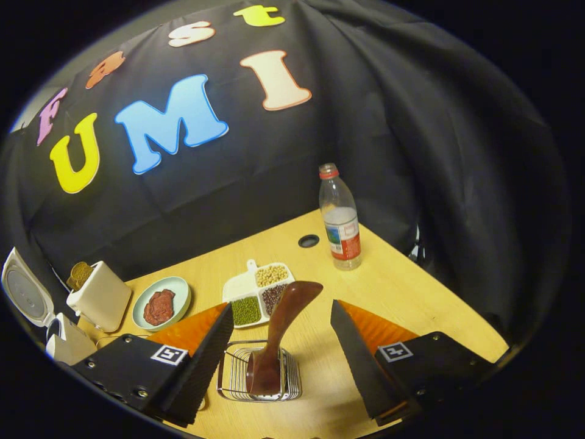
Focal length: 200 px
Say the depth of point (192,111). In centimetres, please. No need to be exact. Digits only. 46
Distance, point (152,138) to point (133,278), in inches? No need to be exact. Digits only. 25
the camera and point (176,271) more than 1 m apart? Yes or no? no
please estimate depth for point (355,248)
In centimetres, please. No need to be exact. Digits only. 32
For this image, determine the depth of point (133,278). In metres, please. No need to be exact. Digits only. 0.58
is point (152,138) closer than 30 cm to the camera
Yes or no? no
